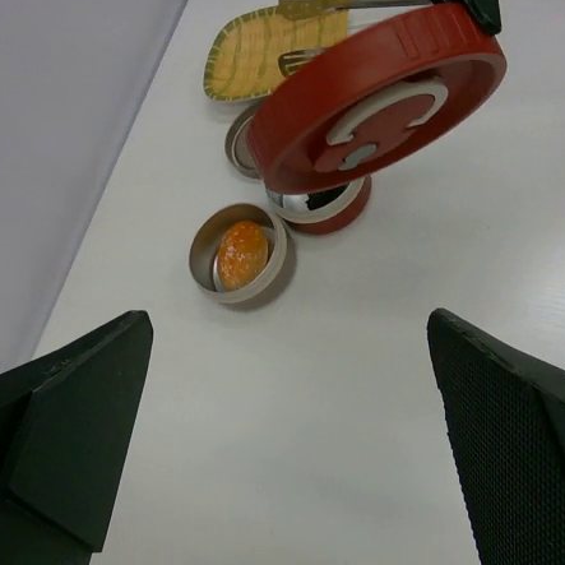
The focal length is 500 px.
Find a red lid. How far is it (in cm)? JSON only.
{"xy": [384, 92], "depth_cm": 18.6}
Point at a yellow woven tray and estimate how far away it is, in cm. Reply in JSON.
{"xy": [242, 60], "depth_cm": 71.9}
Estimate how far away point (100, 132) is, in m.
0.747
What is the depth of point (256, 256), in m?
0.543
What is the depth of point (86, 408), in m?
0.104
